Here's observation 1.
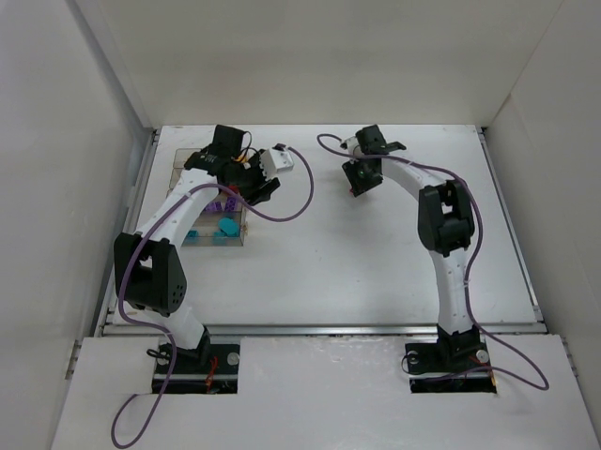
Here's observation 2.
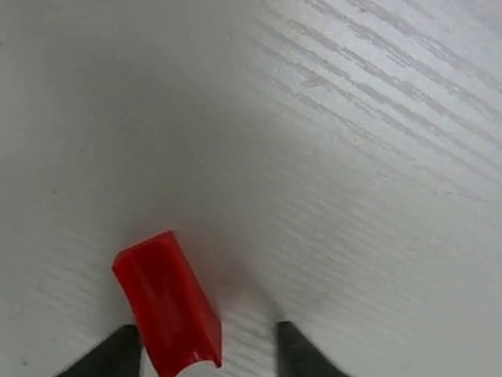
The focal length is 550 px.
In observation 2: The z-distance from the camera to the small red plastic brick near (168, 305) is 0.140 m.
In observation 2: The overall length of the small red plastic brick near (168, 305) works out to 0.034 m.
